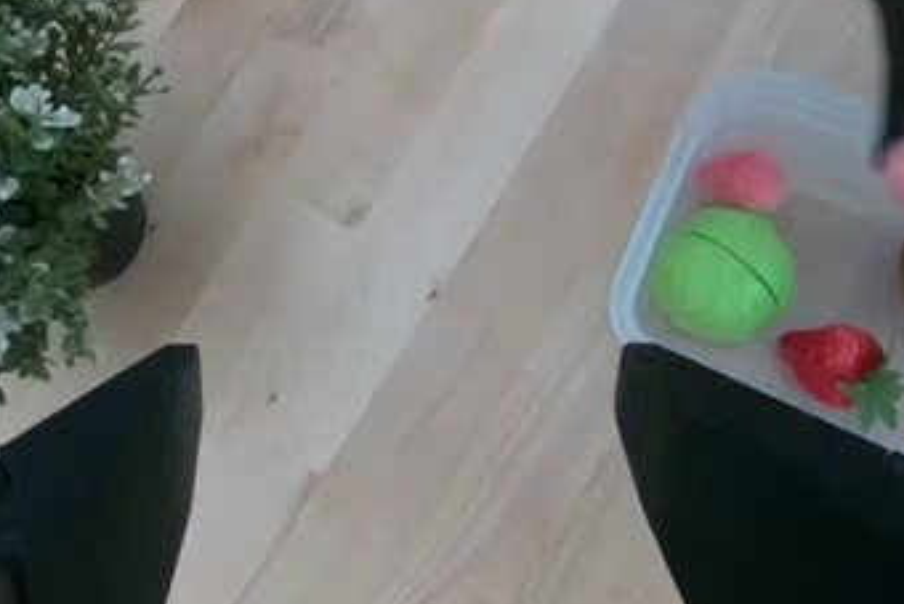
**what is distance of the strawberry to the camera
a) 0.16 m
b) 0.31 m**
b

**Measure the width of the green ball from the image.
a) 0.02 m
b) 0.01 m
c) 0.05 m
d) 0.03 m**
c

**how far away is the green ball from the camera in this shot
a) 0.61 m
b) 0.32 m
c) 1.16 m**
b

